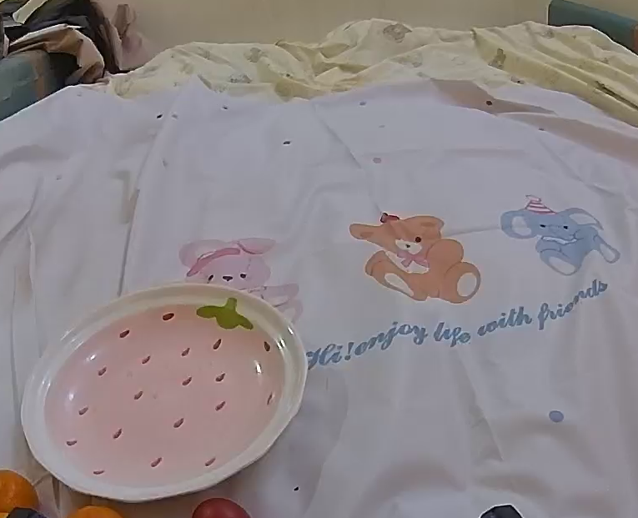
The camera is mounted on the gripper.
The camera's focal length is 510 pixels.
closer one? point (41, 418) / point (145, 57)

point (41, 418)

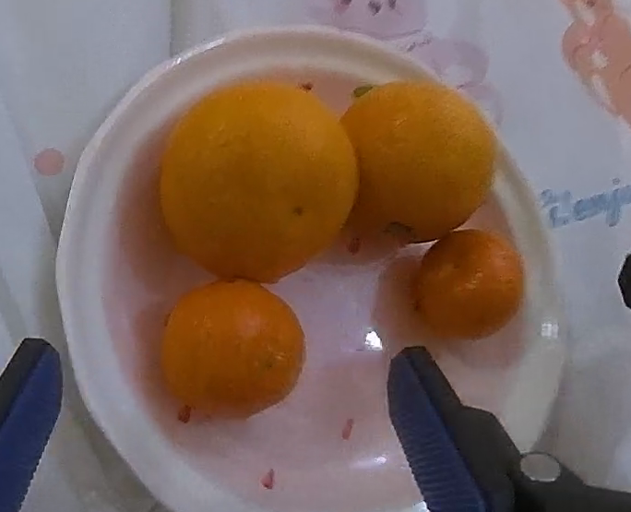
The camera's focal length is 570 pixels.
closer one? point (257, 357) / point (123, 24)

point (257, 357)

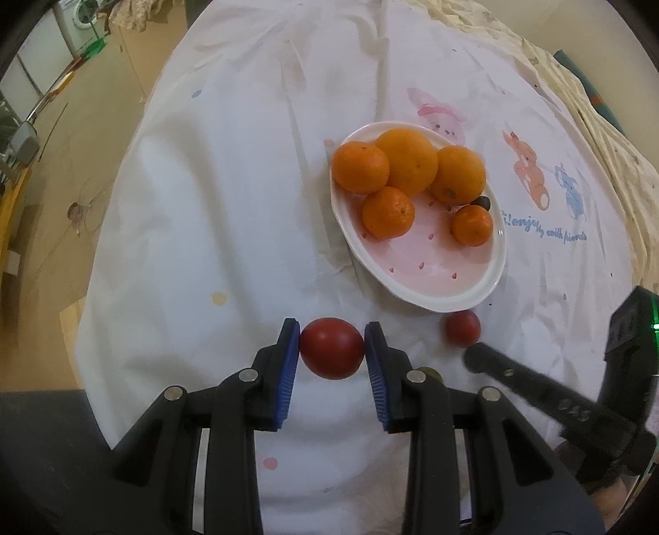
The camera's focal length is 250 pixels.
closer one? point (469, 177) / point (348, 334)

point (348, 334)

